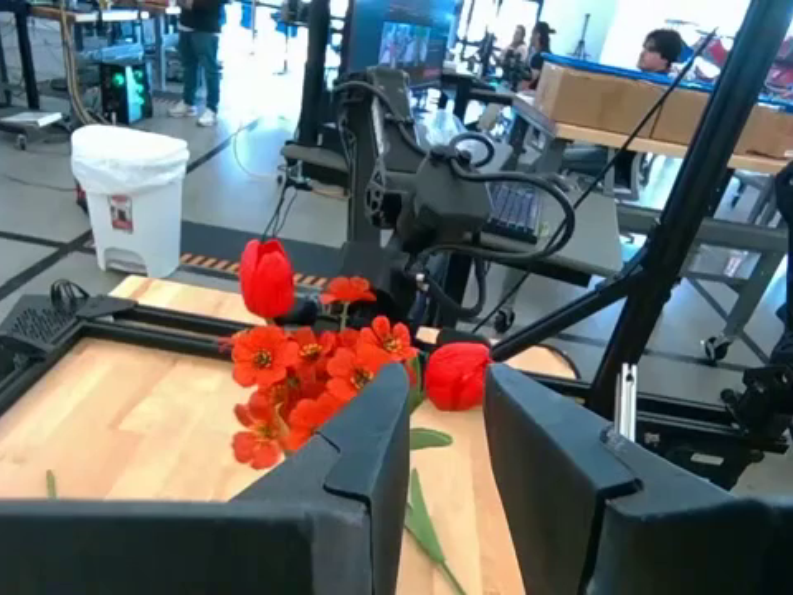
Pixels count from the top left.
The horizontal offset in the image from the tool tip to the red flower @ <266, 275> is 8.4 cm to the left.
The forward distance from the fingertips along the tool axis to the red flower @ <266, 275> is 19.9 cm.
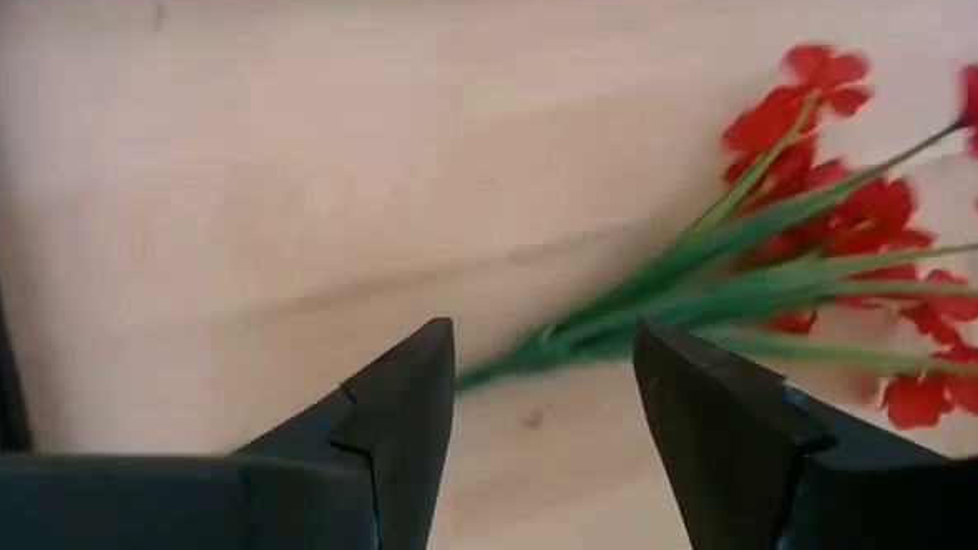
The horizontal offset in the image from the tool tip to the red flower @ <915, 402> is 16.0 cm to the right.
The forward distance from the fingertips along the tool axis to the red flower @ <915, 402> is 8.6 cm.
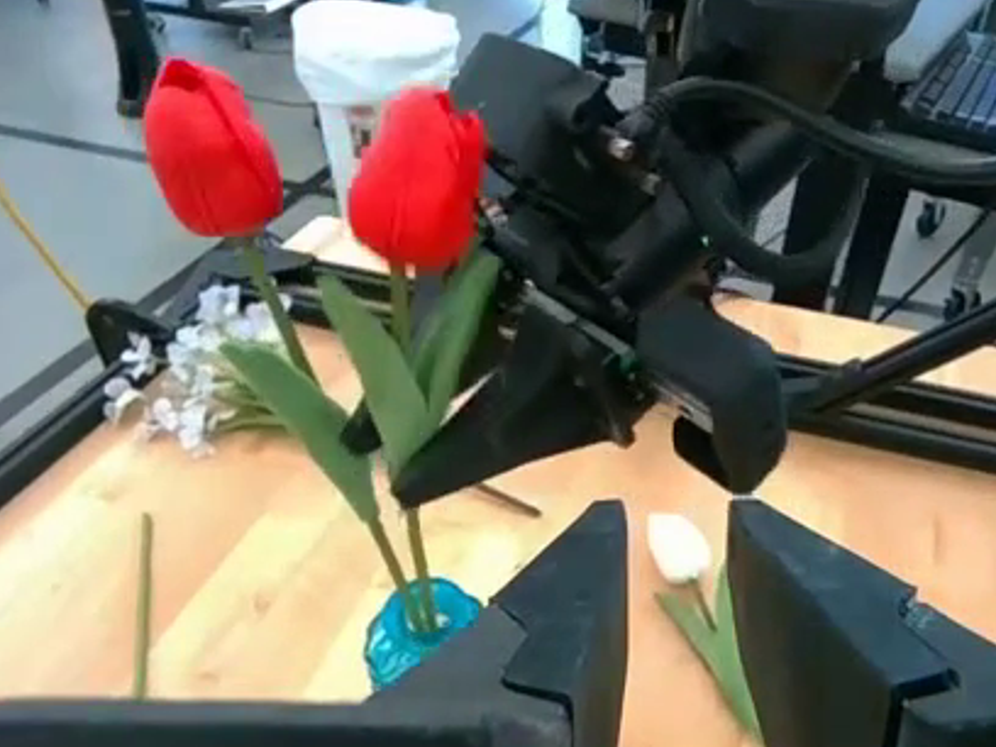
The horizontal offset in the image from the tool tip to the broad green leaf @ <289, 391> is 11.4 cm to the left.
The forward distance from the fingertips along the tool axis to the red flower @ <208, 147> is 11.9 cm.
